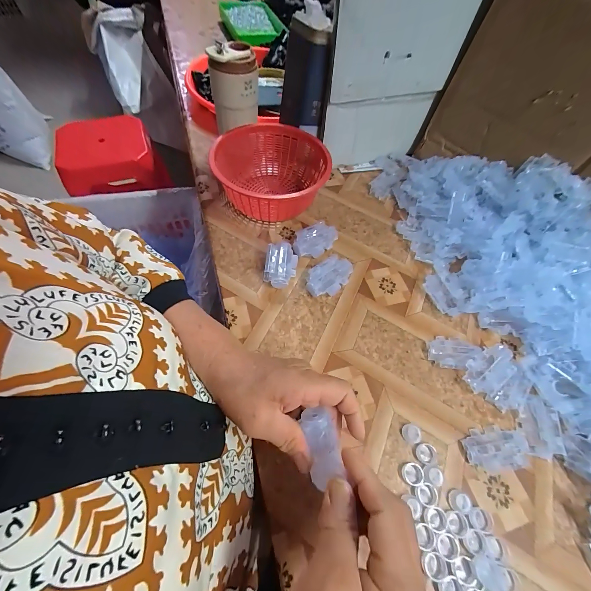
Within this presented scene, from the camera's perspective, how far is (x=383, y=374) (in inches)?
13.63

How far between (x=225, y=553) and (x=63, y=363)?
0.196 m

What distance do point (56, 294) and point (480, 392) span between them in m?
0.428

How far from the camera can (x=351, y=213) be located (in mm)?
487

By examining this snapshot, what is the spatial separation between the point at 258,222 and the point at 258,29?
0.872m

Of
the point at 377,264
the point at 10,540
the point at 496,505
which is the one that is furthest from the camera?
the point at 377,264

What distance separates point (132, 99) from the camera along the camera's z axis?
1.599 m

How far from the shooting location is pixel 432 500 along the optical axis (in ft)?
0.916

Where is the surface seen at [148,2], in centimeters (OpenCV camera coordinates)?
(-77.8, -154.7, 145.8)

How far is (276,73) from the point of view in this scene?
0.685 metres

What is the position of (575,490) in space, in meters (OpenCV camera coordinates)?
(0.300, 0.209, 0.296)

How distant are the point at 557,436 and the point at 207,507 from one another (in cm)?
37.9

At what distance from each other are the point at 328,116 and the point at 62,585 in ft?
1.908

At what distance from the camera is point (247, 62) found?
425mm

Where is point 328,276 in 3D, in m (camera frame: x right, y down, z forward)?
(0.046, -0.026, 0.384)

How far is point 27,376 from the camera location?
0.448 feet

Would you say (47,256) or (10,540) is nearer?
(10,540)

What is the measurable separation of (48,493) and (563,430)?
471 mm

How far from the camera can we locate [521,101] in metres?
0.456

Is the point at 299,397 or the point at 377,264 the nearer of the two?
the point at 299,397

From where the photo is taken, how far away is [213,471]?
0.708ft

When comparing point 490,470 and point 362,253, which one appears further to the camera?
point 362,253

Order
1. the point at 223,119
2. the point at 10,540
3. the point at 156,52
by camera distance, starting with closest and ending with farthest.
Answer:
1. the point at 10,540
2. the point at 223,119
3. the point at 156,52
